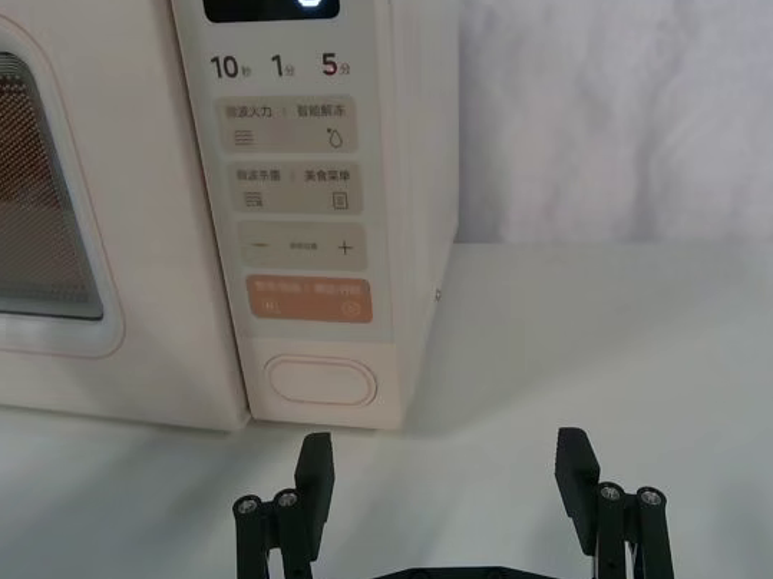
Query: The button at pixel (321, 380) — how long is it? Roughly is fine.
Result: around 6 centimeters
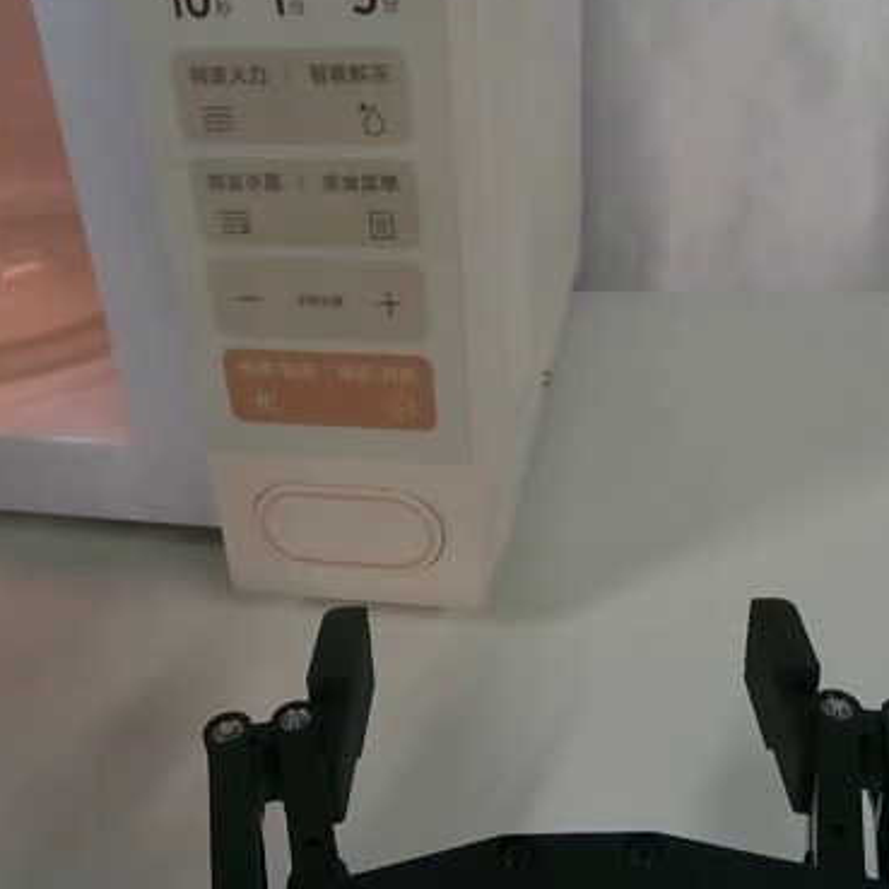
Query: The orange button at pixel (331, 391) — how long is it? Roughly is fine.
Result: around 6 centimeters
